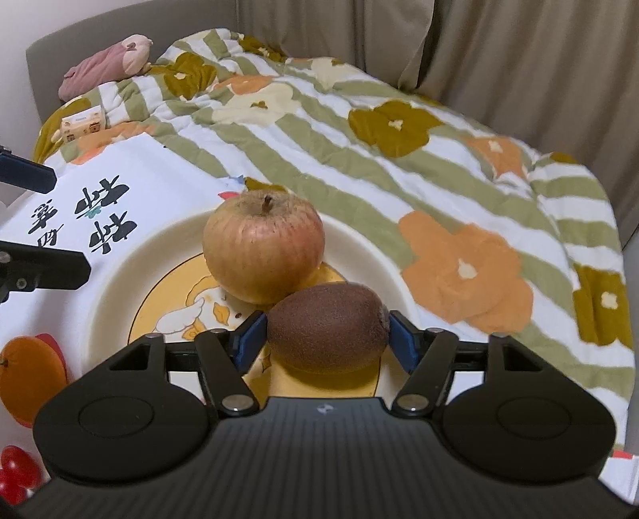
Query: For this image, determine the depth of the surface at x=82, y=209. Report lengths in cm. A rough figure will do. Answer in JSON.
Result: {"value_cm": 24}
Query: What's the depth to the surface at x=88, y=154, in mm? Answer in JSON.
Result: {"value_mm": 307}
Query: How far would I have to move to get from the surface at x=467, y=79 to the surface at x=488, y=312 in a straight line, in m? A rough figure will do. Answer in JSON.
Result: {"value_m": 0.89}
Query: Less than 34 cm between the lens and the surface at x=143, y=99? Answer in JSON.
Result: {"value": false}
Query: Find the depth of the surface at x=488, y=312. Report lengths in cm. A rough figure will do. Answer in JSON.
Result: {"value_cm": 40}
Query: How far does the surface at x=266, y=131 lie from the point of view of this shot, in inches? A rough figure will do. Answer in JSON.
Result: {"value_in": 27}
